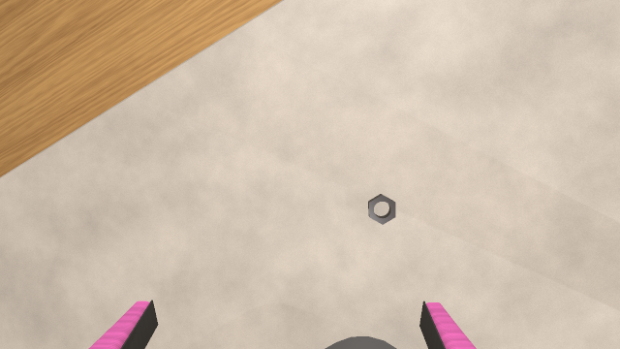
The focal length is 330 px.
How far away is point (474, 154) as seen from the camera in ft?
0.80

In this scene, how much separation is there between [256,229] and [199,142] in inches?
3.31

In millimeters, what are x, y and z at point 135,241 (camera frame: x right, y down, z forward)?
(-147, 57, 277)

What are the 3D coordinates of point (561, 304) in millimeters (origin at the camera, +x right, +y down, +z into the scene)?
(185, 96, 243)

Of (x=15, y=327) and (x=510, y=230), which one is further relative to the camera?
(x=15, y=327)

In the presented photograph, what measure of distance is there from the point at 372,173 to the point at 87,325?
0.28 meters

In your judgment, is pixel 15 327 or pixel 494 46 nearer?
pixel 494 46

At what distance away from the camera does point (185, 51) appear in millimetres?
1175

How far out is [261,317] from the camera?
26.8 cm

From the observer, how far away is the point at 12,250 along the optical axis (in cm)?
29.0

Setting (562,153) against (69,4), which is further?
(69,4)

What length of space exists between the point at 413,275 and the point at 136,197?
0.23 m

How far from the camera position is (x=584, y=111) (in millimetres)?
235

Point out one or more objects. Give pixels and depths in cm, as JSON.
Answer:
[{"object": "nut", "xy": [382, 218], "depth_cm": 24.4}]

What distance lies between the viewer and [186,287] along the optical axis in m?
0.27

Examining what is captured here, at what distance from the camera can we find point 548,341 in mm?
245

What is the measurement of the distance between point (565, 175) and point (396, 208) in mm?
122

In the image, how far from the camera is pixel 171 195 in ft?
0.89
